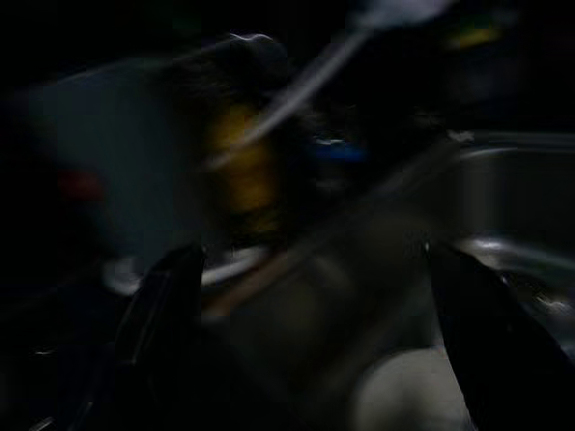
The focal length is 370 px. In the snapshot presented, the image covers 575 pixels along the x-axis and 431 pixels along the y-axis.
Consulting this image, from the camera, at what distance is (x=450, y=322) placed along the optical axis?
92mm

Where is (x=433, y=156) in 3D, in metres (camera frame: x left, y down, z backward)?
(-0.204, -0.079, -0.517)

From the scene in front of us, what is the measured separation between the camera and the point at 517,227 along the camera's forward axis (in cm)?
54.2

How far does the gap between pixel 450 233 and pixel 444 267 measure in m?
0.50

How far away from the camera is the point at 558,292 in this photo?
0.50 metres

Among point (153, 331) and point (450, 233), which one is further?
point (450, 233)

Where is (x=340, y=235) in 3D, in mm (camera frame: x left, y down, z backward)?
(-60, 27, -430)

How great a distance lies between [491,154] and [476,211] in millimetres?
87

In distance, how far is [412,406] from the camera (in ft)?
1.30

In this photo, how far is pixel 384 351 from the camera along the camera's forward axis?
0.48m

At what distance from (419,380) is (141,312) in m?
0.43

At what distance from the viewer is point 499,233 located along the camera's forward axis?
0.56m

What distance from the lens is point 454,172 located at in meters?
0.54

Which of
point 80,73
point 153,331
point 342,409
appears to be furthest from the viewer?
point 342,409

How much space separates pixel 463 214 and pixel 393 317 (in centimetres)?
19.9

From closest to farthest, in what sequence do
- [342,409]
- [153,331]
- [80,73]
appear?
[153,331]
[80,73]
[342,409]

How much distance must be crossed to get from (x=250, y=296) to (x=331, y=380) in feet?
0.55

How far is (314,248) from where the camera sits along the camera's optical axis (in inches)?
16.27

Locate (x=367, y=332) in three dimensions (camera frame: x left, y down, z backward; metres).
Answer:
(-0.104, 0.161, -0.484)

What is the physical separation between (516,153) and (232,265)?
424mm

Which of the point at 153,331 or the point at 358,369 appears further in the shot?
the point at 358,369

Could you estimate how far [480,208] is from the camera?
21.63 inches

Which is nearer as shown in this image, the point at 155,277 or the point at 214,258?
the point at 155,277
